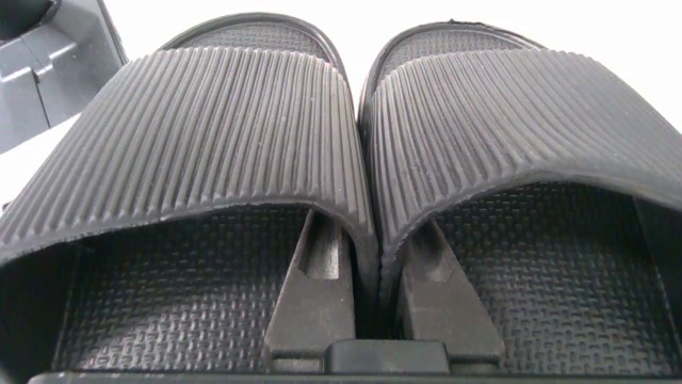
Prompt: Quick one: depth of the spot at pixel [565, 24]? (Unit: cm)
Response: 32.4

